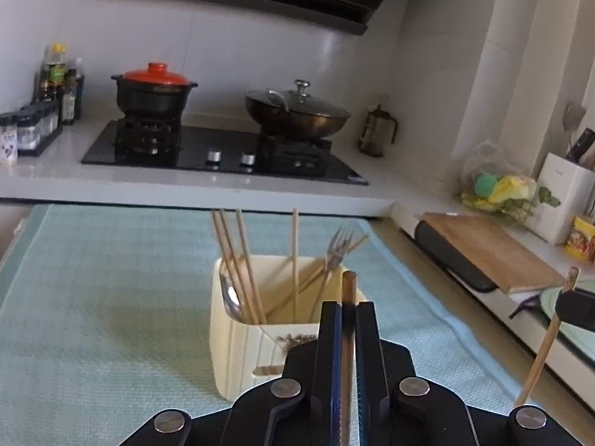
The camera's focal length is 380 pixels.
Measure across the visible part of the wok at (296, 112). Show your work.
Actual size ≈ 23.4 cm
Endpoints: (254, 122), (333, 105)
Size in pixels = √((333 - 254)² + (122 - 105)²) = 81 px
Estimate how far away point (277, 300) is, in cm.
45.2
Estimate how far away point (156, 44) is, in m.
1.031
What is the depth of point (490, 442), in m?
0.066
